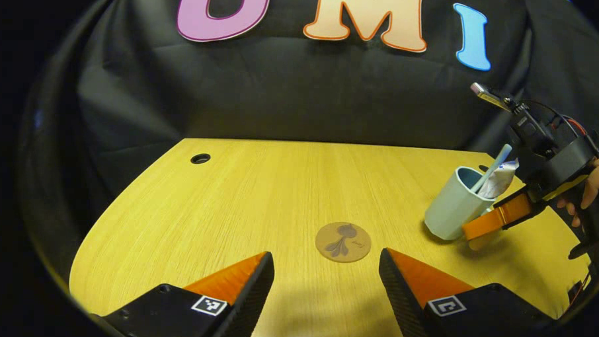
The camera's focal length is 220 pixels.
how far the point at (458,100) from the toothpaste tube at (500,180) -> Approx. 49.6 cm.
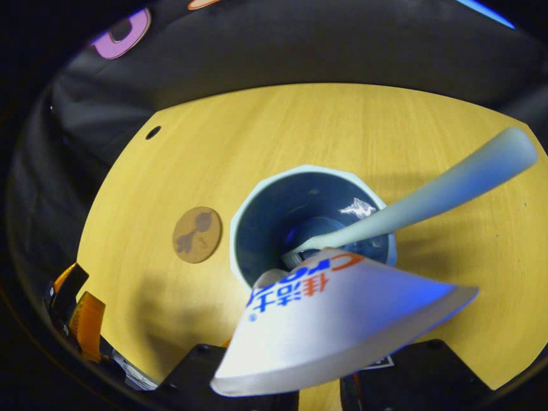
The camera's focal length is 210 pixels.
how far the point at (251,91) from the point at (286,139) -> Approx. 21.3 cm.
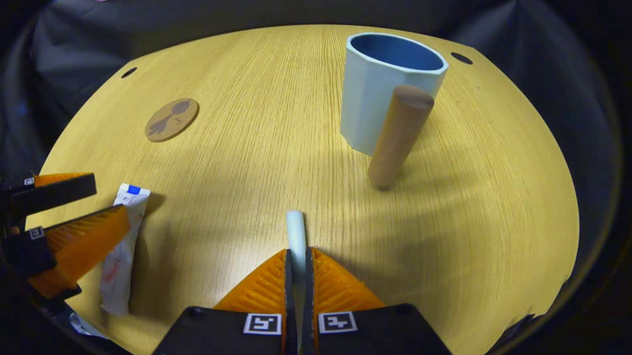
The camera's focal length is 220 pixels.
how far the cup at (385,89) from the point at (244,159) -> Approx. 13.9 cm.
